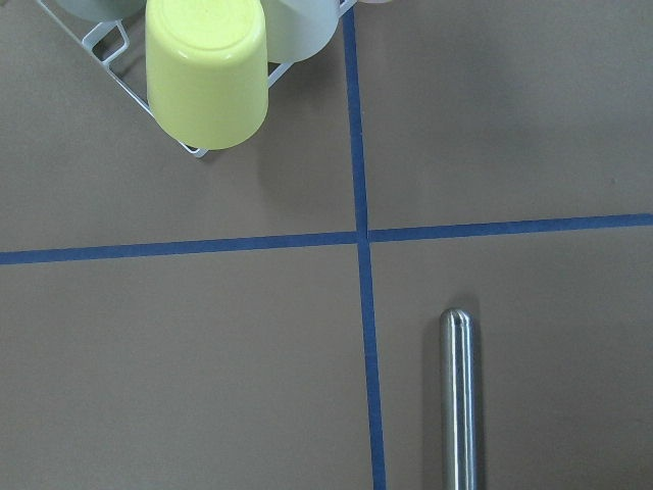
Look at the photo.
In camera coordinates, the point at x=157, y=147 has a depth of 38.3 centimeters.
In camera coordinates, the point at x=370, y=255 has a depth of 37.8 centimeters.
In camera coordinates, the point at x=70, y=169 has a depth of 38.2 centimeters.
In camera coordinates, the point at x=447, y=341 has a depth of 36.3 centimeters.
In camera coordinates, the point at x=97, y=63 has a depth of 38.7 centimeters.
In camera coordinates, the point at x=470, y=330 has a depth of 36.1 centimeters.
